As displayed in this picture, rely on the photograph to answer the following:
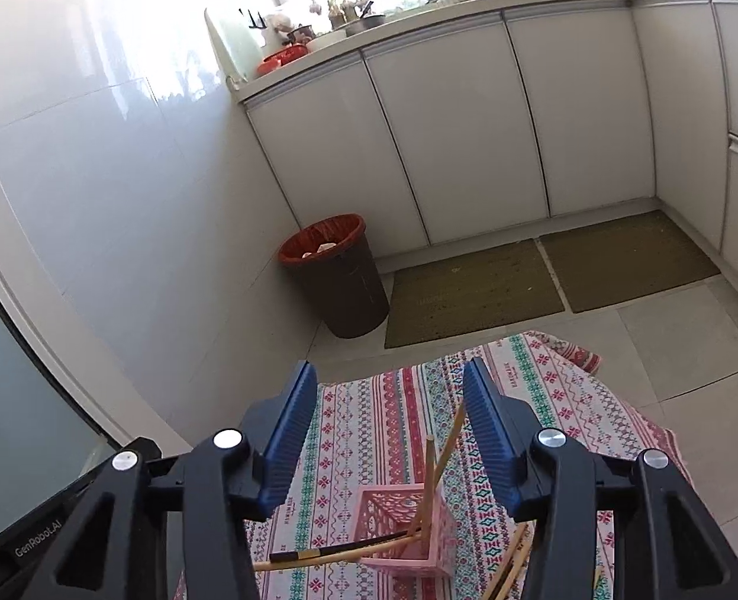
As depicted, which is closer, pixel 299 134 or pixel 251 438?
pixel 251 438

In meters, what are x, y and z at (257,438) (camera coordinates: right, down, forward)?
(-0.029, 0.036, 0.086)

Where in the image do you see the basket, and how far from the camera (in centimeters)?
(437,539), 23.8 centimeters

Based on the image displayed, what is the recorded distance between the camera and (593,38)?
660 millimetres

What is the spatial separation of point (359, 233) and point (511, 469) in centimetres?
90.1

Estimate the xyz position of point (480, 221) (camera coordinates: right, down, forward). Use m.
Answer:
(0.348, -0.246, 1.091)

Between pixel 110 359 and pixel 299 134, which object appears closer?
pixel 110 359

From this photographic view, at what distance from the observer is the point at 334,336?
1.13 m

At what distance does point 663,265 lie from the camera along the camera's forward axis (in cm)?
77.3

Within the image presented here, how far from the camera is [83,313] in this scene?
1.503 feet

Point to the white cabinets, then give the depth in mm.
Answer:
[456,124], 910 mm

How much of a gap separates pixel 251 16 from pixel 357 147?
0.76 meters

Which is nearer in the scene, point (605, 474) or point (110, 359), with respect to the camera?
point (605, 474)

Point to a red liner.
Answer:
(344, 233)

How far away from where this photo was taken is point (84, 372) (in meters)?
0.35

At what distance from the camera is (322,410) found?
0.53 metres

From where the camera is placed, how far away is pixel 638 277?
79.2 centimetres

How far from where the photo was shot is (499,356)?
0.47 metres

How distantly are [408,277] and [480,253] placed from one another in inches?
10.00

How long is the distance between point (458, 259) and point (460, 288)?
6.25 inches
